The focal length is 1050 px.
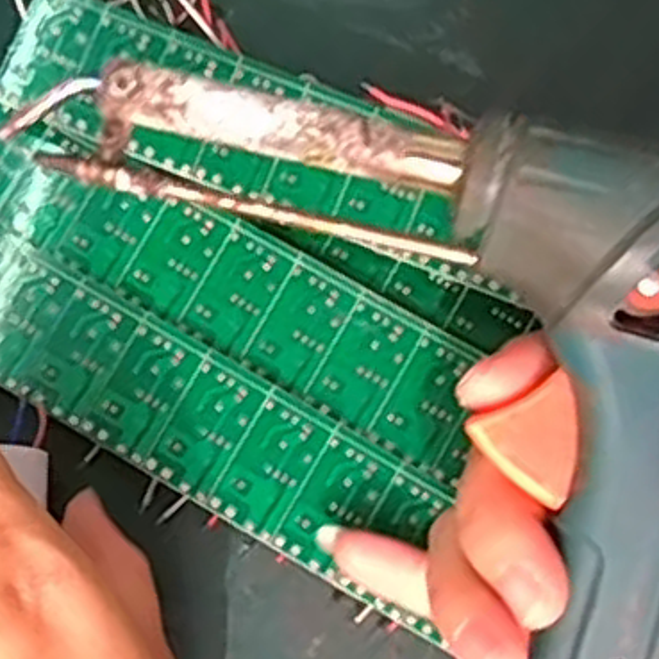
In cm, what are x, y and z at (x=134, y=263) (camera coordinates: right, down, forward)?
(-5.6, -1.9, 29.9)

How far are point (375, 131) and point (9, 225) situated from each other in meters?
0.12

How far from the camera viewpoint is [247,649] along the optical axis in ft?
0.94

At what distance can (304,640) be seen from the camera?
0.29 metres

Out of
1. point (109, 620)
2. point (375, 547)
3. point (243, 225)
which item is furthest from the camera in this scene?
point (243, 225)

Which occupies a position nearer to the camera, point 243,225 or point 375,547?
point 375,547

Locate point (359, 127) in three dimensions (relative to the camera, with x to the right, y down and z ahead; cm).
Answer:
(0.6, -4.3, 23.7)

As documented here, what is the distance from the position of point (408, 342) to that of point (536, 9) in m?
0.13

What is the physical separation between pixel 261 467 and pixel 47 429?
0.199 feet

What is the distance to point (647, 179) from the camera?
222 millimetres

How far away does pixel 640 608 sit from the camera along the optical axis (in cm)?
23.0

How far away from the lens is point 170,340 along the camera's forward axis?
29.2cm

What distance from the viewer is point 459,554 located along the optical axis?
0.24 metres

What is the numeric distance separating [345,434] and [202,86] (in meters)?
0.10

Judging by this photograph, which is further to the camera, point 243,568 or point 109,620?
point 243,568

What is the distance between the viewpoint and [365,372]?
0.980 feet

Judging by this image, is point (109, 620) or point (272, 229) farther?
point (272, 229)

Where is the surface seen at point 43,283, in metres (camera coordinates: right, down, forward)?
(-0.081, -0.013, 0.293)

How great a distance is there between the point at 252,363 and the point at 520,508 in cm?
9.2

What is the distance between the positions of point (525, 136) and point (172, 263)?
11.3cm

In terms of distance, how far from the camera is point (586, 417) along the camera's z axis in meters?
0.23

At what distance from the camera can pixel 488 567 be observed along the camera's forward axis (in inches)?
9.24

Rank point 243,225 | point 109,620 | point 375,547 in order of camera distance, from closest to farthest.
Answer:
point 109,620, point 375,547, point 243,225
